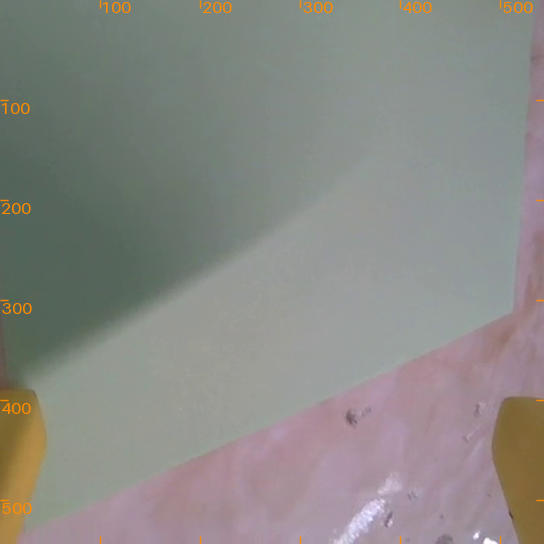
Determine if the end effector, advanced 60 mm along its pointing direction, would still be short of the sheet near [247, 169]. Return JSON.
{"estimate": false}
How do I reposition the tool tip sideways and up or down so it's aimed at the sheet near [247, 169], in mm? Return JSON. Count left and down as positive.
{"left_mm": 5, "down_mm": -31}
